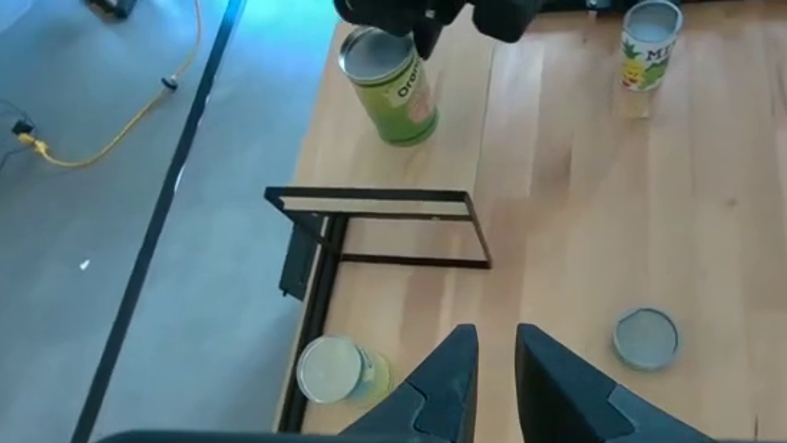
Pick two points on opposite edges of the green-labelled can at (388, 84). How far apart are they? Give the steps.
True size ≈ 6.1 cm
Edge pixels: (361, 100), (421, 66)
Size in the image = √((421 − 361)² + (100 − 66)²) = 69 px
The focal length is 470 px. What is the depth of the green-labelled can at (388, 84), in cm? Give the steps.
Distance from the camera = focal length × true size ÷ size in the image = 470 × 6.1 ÷ 69 = 41.6 cm
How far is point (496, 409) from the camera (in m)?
0.507
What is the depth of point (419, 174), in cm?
46.1
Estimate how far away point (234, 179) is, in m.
1.806
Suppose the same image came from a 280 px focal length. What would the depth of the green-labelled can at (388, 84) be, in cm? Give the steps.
Distance from the camera = focal length × true size ÷ size in the image = 280 × 6.1 ÷ 69 = 24.8 cm
